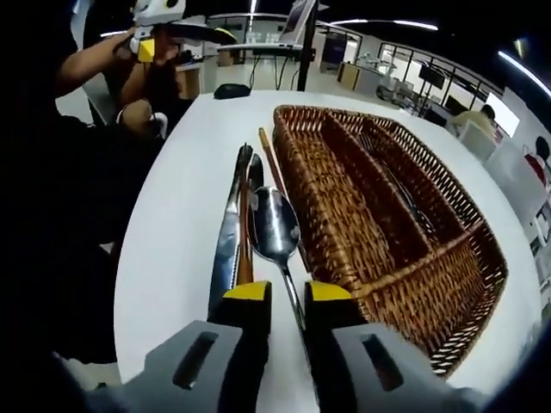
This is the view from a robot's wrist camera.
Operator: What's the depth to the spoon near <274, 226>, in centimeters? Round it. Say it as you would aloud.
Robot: fourteen centimetres
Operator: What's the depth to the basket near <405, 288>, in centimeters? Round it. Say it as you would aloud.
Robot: twelve centimetres
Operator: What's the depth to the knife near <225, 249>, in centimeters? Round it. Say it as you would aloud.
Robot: fourteen centimetres
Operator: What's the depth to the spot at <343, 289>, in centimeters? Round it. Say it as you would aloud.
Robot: nine centimetres
